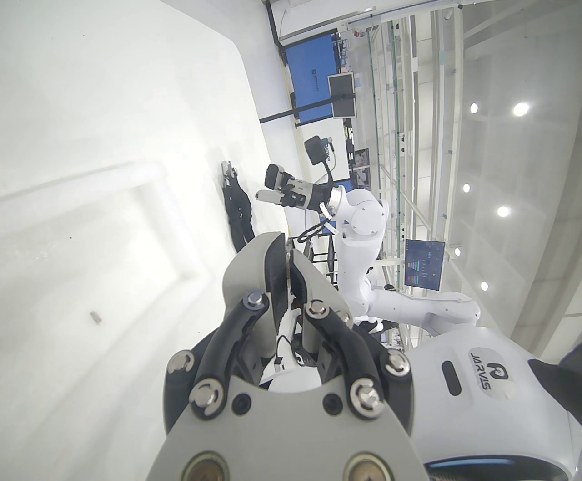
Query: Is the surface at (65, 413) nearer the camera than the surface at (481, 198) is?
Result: yes
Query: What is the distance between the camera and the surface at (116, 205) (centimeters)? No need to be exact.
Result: 22 cm
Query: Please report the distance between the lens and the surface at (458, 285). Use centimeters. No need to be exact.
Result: 449 cm
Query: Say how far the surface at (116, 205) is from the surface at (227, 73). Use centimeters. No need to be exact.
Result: 47 cm
